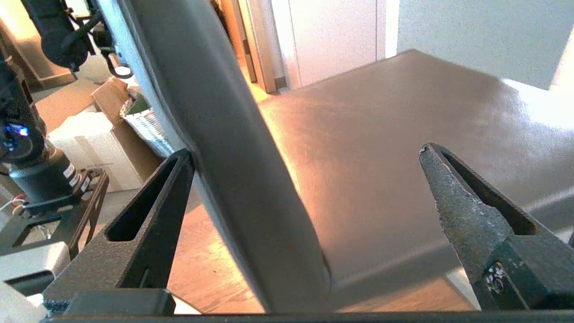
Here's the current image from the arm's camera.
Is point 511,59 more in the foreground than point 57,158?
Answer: No.
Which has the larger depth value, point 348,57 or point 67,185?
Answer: Point 348,57.
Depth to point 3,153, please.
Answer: About 46.9 centimetres.
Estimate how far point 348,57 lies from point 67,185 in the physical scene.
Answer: About 177.2 centimetres.
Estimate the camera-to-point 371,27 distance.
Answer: About 179.2 centimetres.
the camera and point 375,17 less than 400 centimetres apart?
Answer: Yes.
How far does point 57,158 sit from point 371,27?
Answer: About 178.2 centimetres.
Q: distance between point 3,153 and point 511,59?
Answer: About 123.5 centimetres.
